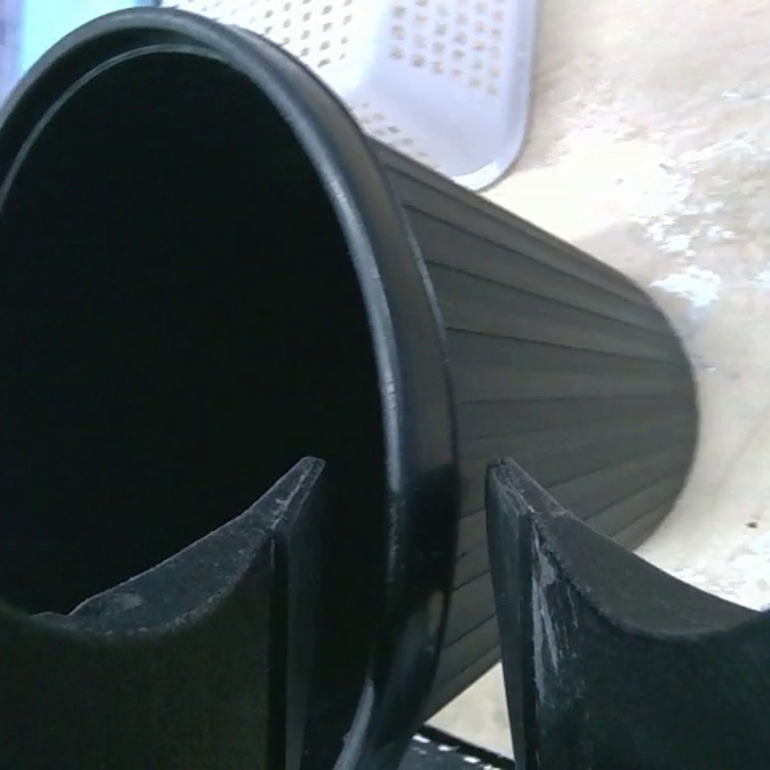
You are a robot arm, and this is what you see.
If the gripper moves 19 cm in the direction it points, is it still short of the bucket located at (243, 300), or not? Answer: no
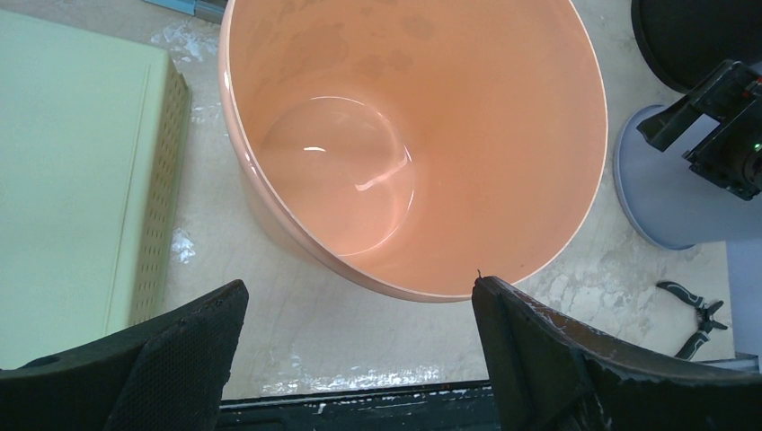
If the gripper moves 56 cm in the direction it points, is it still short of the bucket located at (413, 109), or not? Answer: no
